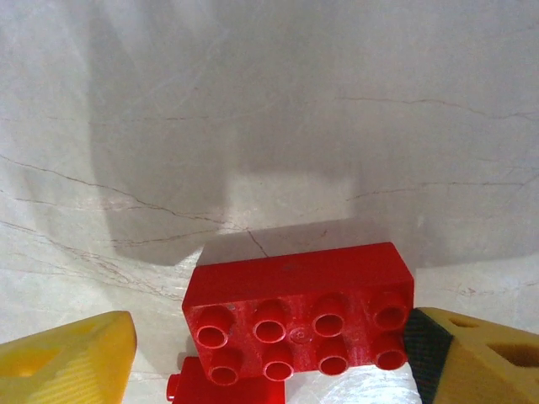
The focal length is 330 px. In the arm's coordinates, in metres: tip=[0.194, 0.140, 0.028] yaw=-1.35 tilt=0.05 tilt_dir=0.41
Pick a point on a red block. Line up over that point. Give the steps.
Red block: pixel (328, 311)
Spot straight below the gripper: (270, 327)
Error right in the image ≈ 0.015 m
Error up in the image ≈ 0.008 m
Image right, in the arm's axes = (cos(yaw), sin(yaw)) = (cos(-1.35), sin(-1.35)) = (0.219, -0.976)
Image up, in the arm's axes = (-sin(yaw), cos(yaw)) = (0.976, 0.219)
Move = error right × image right + error up × image up = 0.015 × (0.219, -0.976) + 0.008 × (0.976, 0.219) = (0.011, -0.013) m
Goal = tip + move = (0.194, 0.140) + (0.011, -0.013) = (0.205, 0.127) m
Length of the move = √(0.011² + (-0.013)²) = 0.017 m
Already lined up (within 0.02 m)? 0.017 < 0.02, so yes
